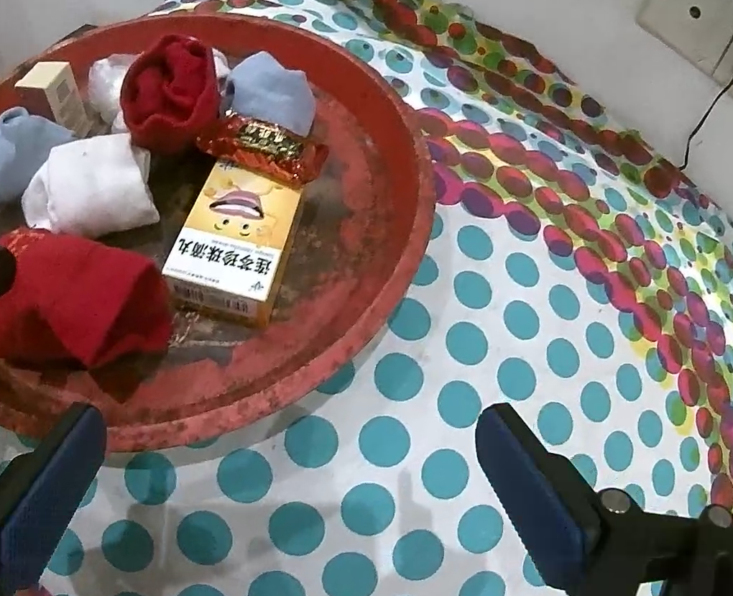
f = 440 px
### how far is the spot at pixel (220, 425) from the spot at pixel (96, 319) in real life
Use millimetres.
63 mm

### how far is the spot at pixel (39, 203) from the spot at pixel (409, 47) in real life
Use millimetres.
320 mm

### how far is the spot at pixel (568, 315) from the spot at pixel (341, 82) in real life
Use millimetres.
218 mm

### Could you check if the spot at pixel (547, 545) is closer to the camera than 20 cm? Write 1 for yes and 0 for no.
1

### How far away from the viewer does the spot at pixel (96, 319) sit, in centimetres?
14.7 cm

